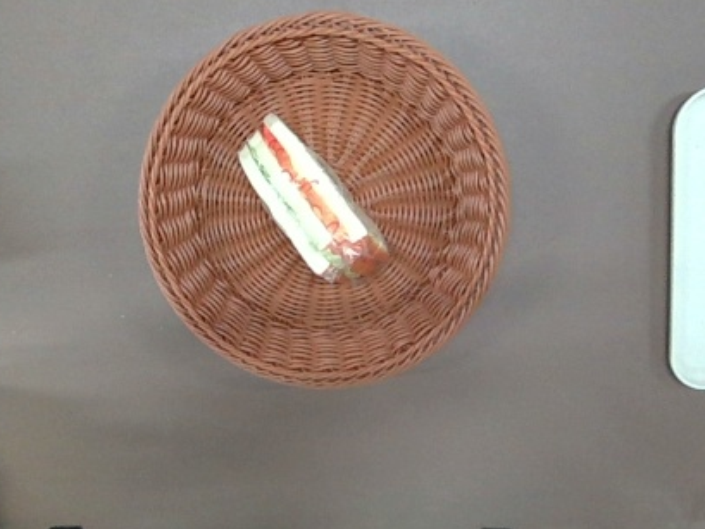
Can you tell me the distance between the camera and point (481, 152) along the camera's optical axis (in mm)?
525

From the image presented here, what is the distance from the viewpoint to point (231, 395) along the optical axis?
2.023 feet

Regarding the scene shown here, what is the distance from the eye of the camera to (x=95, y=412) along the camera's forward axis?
61.9 centimetres

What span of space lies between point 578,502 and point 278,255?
376 millimetres

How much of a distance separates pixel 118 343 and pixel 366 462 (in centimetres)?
25.9

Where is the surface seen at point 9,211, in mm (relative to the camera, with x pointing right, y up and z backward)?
(-303, 47, -587)

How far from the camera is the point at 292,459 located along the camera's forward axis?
62.8 centimetres

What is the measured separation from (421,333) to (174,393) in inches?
9.45

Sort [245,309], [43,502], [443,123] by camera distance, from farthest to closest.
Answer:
[43,502], [245,309], [443,123]

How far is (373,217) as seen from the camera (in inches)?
22.46

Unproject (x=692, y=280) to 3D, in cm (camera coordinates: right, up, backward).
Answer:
(30.2, -1.5, -60.1)

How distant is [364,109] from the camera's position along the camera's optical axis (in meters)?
0.561

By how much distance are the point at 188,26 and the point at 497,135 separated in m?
0.271

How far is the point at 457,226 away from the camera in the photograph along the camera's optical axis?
1.875 ft

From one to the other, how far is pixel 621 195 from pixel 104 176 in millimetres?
448

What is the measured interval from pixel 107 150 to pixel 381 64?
244mm

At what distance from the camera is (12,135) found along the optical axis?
57.6cm

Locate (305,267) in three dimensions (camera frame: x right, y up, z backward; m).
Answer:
(-0.041, -0.004, -0.583)

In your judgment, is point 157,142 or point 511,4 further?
point 511,4

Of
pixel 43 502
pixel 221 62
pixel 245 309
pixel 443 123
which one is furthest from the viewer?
pixel 43 502

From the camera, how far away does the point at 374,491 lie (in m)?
0.634

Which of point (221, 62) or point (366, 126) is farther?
point (366, 126)
